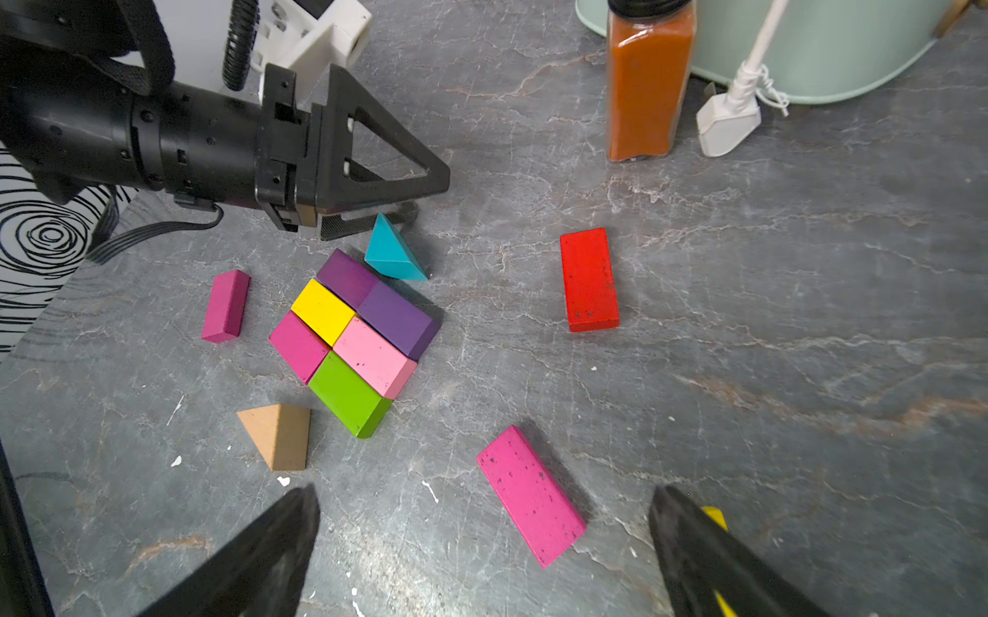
Input: What's the distance between the gripper's fingertips and the magenta brick near (228, 296)? (in cm)
Output: About 32.7 cm.
Input: I need to line up with the red block near (588, 277). How far sideways? (in cm)
Output: 6.4 cm to the right.
Input: In the gripper's own coordinates, how far up or down is the red block near (588, 277) from its approach axis? (in cm)
Output: 0.7 cm up.
Input: how far is the red block near (588, 277) in front of gripper along the direction its pointing
(in cm)
Output: About 14.0 cm.
